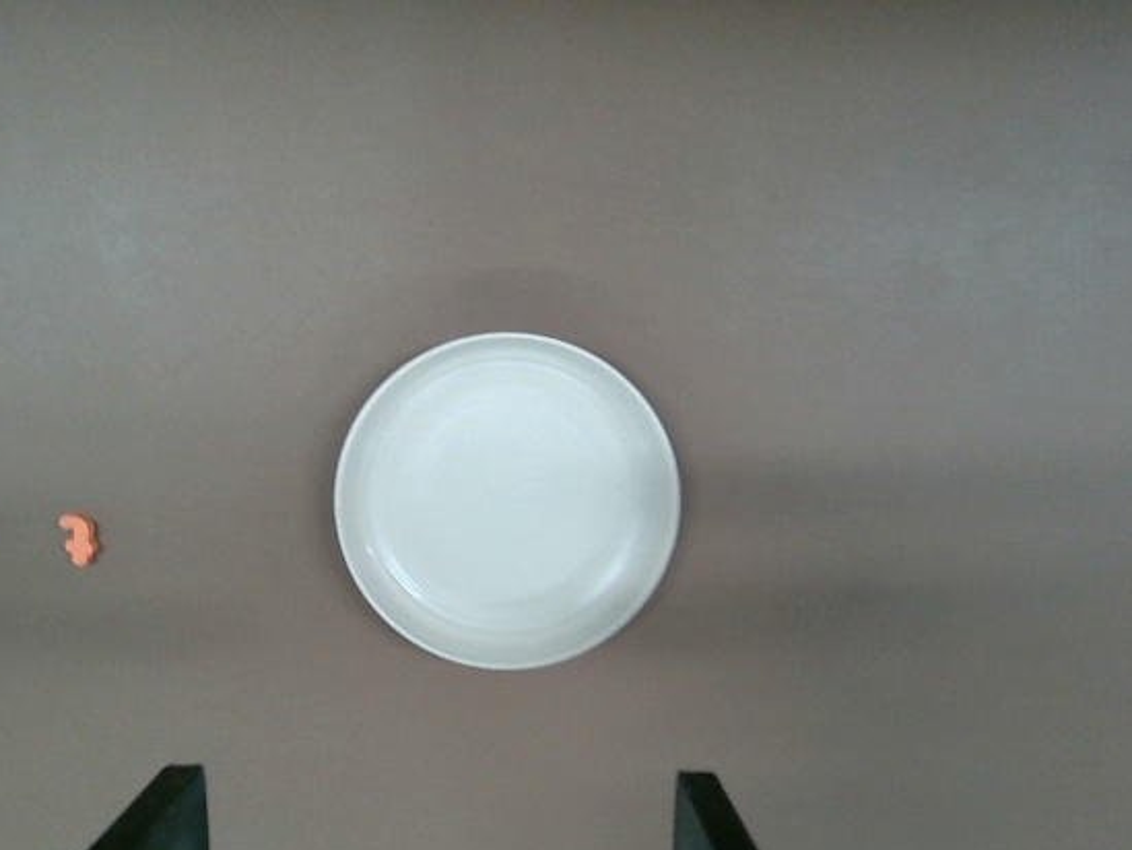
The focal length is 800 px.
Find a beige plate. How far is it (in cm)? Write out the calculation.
Location: (510, 502)
Endpoints: (335, 501), (681, 501)
Apparent span = 681 - 335 = 346 px
Actual span ≈ 20.0 cm
Depth = focal length × actual span / apparent span = 800 × 20.0 / 346 = 46.2 cm
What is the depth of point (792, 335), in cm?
46.7
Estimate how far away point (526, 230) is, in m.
0.455
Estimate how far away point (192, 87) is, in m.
0.439
